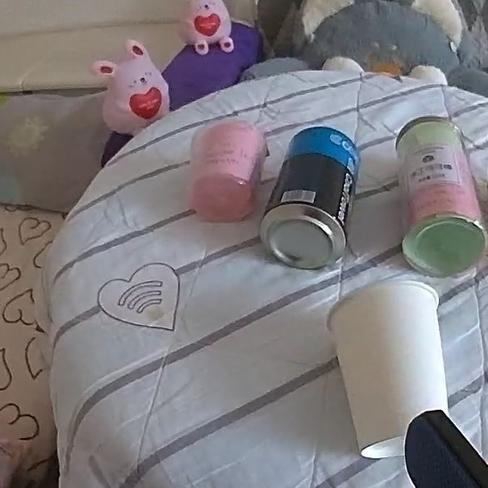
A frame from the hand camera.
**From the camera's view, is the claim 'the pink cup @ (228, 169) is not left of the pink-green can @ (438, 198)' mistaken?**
yes

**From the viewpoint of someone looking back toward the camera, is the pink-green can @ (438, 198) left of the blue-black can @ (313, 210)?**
yes

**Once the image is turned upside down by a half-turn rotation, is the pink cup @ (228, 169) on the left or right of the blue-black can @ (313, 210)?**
right

